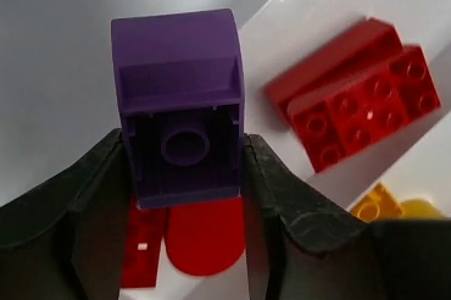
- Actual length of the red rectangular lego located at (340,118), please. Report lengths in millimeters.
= 61
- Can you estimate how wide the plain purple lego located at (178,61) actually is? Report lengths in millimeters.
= 31
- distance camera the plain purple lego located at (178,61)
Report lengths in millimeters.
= 116
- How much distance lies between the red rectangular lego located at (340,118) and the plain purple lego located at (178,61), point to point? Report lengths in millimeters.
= 109
